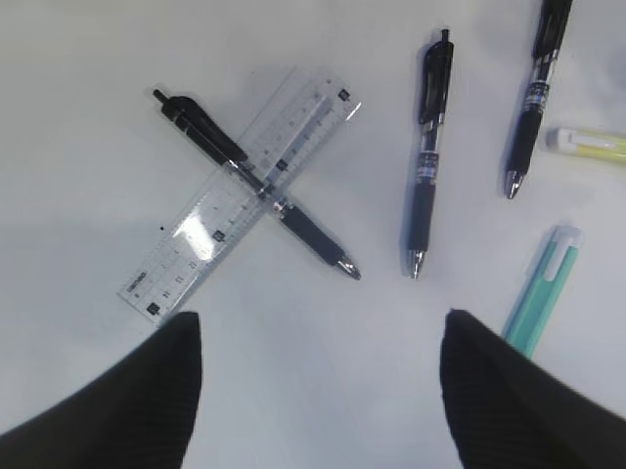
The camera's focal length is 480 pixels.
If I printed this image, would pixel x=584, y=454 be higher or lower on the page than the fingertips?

lower

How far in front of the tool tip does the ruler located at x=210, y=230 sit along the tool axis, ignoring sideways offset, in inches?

5in

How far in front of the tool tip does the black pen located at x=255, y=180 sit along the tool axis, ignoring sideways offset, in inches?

6in

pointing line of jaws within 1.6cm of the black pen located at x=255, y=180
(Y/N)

N

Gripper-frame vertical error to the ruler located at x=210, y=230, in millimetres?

down by 24mm

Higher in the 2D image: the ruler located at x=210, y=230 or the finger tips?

the ruler located at x=210, y=230

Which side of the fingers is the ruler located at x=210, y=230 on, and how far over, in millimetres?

left by 58mm

